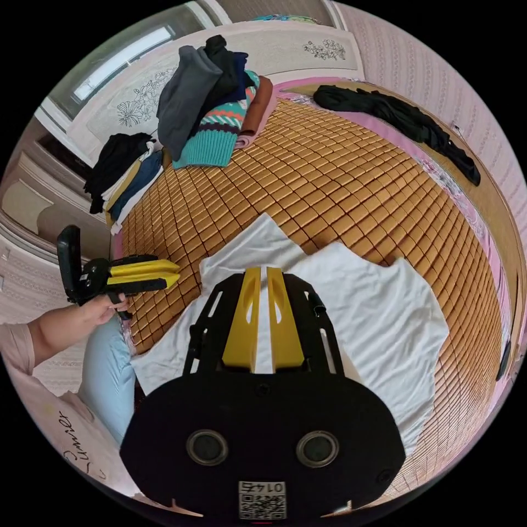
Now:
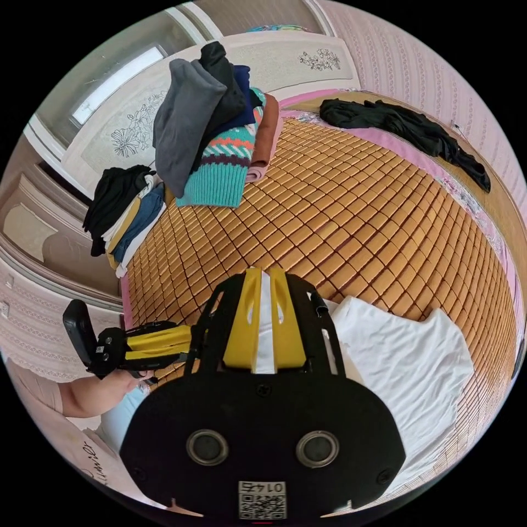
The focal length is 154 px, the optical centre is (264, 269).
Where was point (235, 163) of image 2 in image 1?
[226, 130]
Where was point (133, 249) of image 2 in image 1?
[129, 207]
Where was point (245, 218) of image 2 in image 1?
[231, 175]
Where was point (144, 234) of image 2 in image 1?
[141, 194]
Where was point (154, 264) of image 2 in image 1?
[148, 217]
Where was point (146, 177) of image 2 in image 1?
[148, 143]
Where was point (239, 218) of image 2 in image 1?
[226, 175]
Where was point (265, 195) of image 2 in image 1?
[250, 158]
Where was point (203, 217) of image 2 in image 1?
[196, 175]
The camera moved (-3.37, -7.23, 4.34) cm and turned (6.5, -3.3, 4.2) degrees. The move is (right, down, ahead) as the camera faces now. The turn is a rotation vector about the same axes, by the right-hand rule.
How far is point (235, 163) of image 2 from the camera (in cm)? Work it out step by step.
Match in image 1: (226, 130)
Lens distortion: too large to triangulate
Depth by eye ~ 25.6 cm
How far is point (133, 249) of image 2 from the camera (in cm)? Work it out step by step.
Match in image 1: (129, 207)
Lens distortion: too large to triangulate
Depth by eye ~ 41.1 cm
